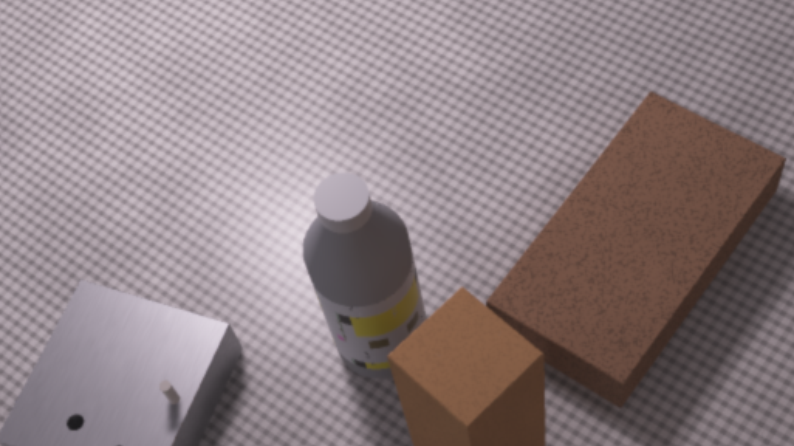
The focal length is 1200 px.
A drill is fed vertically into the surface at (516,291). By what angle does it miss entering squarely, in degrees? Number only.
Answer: 0
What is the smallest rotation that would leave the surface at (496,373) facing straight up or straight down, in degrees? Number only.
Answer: 0
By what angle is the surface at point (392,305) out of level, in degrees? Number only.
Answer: 90
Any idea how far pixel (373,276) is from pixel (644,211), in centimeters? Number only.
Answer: 20.1
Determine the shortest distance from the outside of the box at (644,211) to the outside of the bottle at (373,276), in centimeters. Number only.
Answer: 3.9
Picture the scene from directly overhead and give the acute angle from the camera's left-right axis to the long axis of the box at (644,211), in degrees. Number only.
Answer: 53
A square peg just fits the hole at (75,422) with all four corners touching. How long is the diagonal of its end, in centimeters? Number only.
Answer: 1.1
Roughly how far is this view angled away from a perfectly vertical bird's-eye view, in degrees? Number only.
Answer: 32
